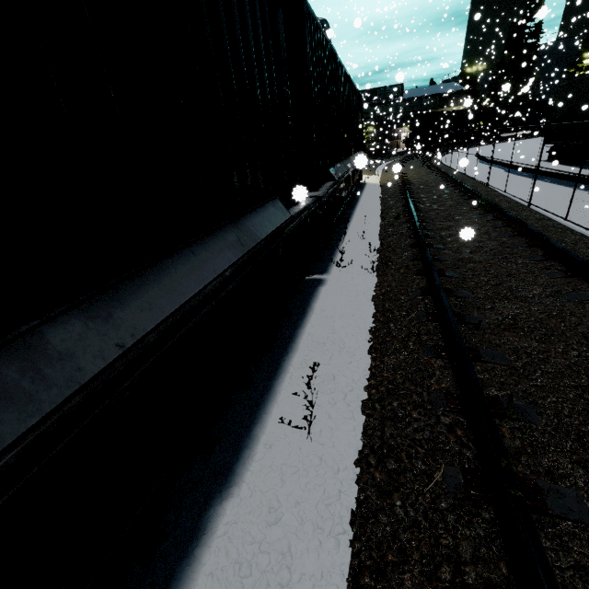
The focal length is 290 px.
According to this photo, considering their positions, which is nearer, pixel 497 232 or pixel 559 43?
pixel 497 232

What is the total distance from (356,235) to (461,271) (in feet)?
10.0

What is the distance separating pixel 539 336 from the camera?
3.32 m

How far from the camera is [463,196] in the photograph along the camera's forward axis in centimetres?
1039

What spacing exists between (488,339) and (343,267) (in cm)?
250

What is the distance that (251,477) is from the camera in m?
2.19

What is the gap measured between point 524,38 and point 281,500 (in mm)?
71801

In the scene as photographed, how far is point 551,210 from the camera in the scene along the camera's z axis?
9.10 metres

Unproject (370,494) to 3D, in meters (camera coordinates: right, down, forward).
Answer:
(0.54, 1.42, 2.09)

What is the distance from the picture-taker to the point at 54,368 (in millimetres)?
1065

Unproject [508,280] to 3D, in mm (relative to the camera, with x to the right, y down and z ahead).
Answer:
(3321, -221, 4570)

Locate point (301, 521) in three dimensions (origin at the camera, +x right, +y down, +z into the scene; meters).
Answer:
(0.05, 1.50, 1.94)

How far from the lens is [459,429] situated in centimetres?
238

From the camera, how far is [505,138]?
3906 centimetres

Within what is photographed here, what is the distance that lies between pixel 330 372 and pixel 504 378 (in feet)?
5.44

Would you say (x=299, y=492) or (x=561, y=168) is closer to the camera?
(x=299, y=492)

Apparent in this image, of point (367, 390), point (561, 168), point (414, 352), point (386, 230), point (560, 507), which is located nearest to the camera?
point (560, 507)

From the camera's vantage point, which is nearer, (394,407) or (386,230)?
(394,407)

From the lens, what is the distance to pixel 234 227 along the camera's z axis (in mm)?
2410

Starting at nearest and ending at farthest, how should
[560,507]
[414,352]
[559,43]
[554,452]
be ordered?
[560,507] < [554,452] < [414,352] < [559,43]

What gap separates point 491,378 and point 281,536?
7.60 feet

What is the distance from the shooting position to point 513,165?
16.8m

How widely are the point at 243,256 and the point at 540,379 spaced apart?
296 centimetres
